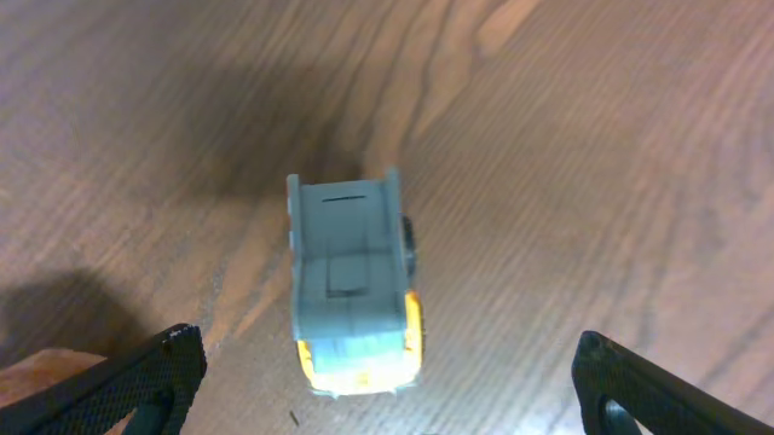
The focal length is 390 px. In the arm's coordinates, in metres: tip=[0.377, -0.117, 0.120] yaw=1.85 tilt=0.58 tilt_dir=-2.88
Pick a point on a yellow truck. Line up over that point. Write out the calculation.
Yellow truck: pixel (357, 290)
Where the gripper would land: (382, 329)
Offset right in the image ≈ -0.009 m
Offset up in the image ≈ 0.014 m
Image right, in the arm's axes = (cos(yaw), sin(yaw)) = (cos(1.85), sin(1.85)) = (-0.276, 0.961)
Image up, in the arm's axes = (-sin(yaw), cos(yaw)) = (-0.961, -0.276)
Move = offset right × image right + offset up × image up = -0.009 × (-0.276, 0.961) + 0.014 × (-0.961, -0.276) = (-0.011, -0.013) m
New position = tip + move = (0.377, -0.117) + (-0.011, -0.013) = (0.366, -0.130) m
Distance to move = √((-0.011)² + (-0.013)²) = 0.017 m
Already lined up (within 0.02 m)? 0.017 < 0.02, so yes
